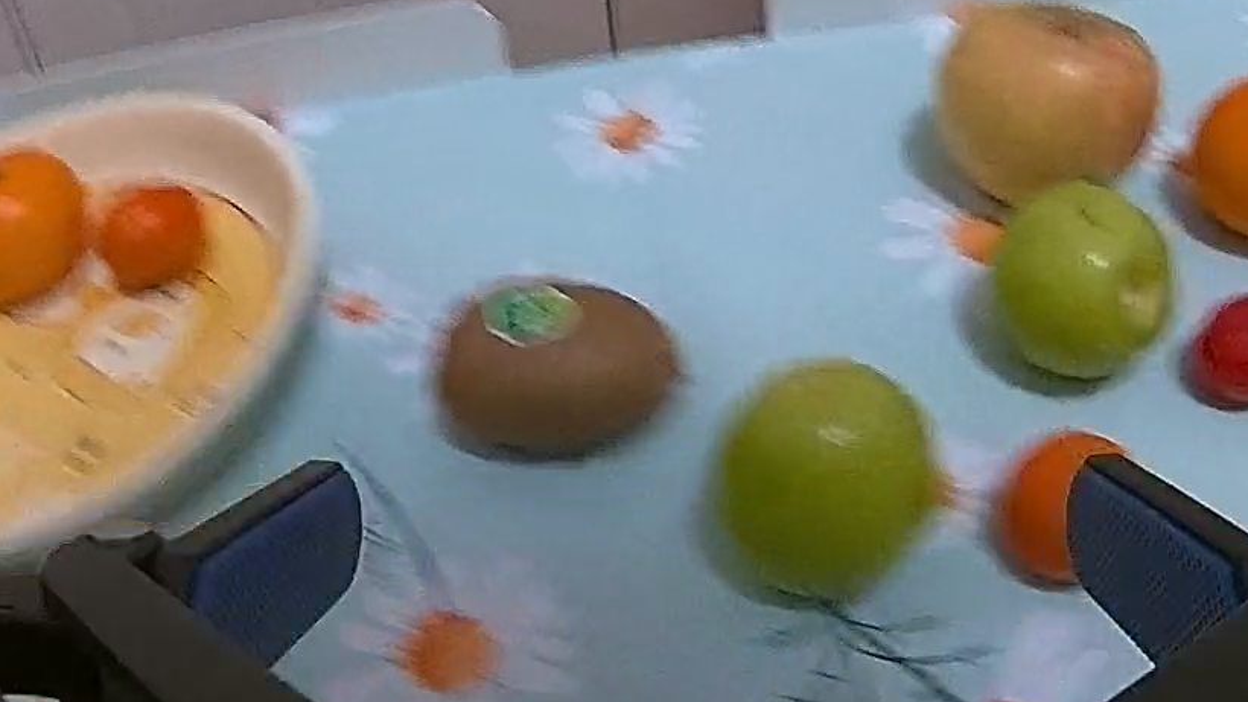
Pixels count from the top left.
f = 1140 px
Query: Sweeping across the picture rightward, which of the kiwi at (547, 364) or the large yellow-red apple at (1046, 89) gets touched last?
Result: the large yellow-red apple
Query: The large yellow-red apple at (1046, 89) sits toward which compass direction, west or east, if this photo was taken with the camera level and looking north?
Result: east
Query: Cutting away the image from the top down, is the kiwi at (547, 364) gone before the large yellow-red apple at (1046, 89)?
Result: no
